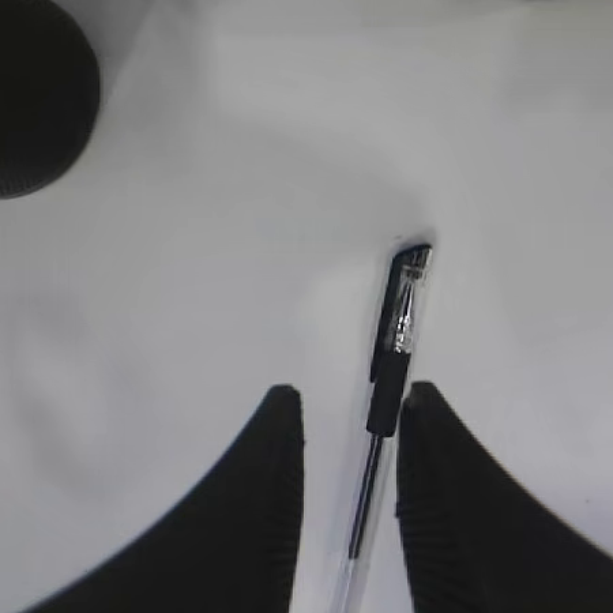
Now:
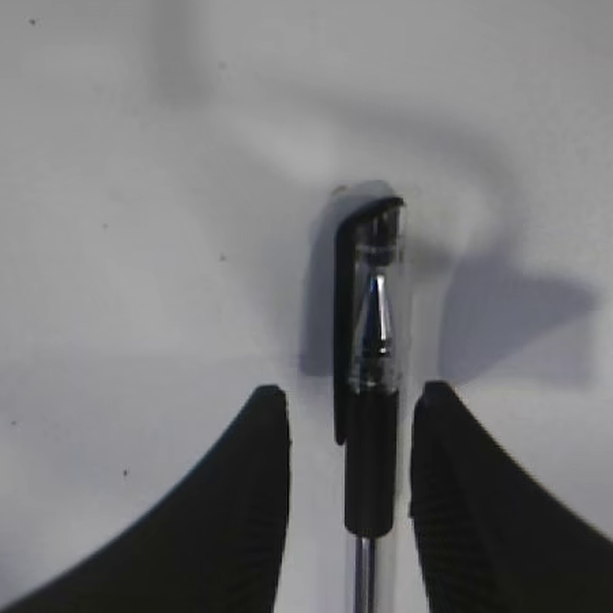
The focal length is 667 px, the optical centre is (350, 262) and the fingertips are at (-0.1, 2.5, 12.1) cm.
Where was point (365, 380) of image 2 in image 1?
[395, 342]
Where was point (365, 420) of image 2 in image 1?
[390, 364]
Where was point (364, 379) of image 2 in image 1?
[394, 341]
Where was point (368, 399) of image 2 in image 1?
[394, 352]
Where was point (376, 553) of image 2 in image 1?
[382, 447]
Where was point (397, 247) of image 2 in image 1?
[424, 270]
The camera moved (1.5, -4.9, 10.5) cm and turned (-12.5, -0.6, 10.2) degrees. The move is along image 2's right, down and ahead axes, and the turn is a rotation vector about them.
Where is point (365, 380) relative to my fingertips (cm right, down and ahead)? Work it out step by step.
Same point in image 1: (395, 342)
Lens distortion: small
Without the rotation = (395, 342) rotated by (12.5, 0.6, -10.2) degrees = (402, 187)
Disparity in y = 187 - 380 = -193 px
Pixels from centre = 187 - 262 = -75 px
Depth = (focal length × move down - pixels from centre × move ahead) / disparity = (667 × (-4.9) - (-75) × 10.5) / (-193) = (-3268.3 - (-787.5)) / (-193) = -2480.8 / (-193) = 12.9 cm
Right of the camera = (x - centre x) × depth / focal length = (365 - 350) × 12.9 / 667 = 0.3 cm
Down from the camera = (y - centre y) × depth / focal length = (380 - 262) × 12.9 / 667 = 2.3 cm
From the fingertips = (right, down, depth) - fingertips = (0.3, 2.3, 12.9) - (-0.1, 2.5, 12.1) = (0.4, -0.2, 0.8) cm
Would closing now pinch that exact spot? maybe
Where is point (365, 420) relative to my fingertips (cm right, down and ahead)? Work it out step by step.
Same point in image 1: (390, 364)
Lens distortion: small
Without the rotation = (390, 364) rotated by (12.5, 0.6, -10.2) degrees = (401, 209)
Disparity in y = 209 - 420 = -211 px
Pixels from centre = 209 - 262 = -53 px
Depth = (focal length × move down - pixels from centre × move ahead) / disparity = (667 × (-4.9) - (-53) × 10.5) / (-211) = (-3268.3 - (-556.5)) / (-211) = -2711.8 / (-211) = 12.9 cm
Right of the camera = (x - centre x) × depth / focal length = (365 - 350) × 12.9 / 667 = 0.3 cm
Down from the camera = (y - centre y) × depth / focal length = (420 - 262) × 12.9 / 667 = 3.1 cm
From the fingertips = (right, down, depth) - fingertips = (0.3, 3.1, 12.9) - (-0.1, 2.5, 12.1) = (0.4, 0.6, 0.8) cm
Would closing now pinch that exact spot? yes
